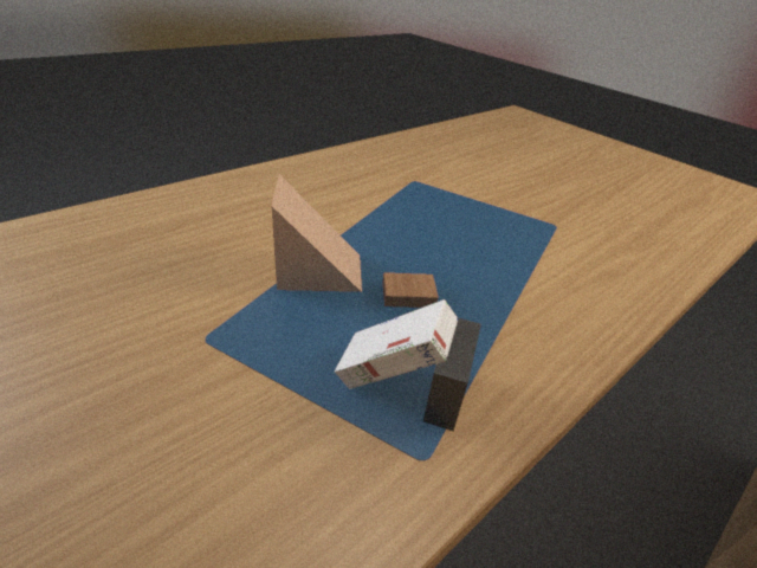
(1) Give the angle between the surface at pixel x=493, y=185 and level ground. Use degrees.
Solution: 0
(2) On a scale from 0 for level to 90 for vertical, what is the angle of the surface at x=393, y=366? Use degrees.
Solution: 90
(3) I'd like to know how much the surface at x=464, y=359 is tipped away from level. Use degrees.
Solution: 0
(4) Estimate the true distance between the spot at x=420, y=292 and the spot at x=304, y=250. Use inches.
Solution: 6.0
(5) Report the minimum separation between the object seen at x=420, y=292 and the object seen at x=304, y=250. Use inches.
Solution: 1.1
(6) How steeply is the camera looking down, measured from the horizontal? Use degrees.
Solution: 37
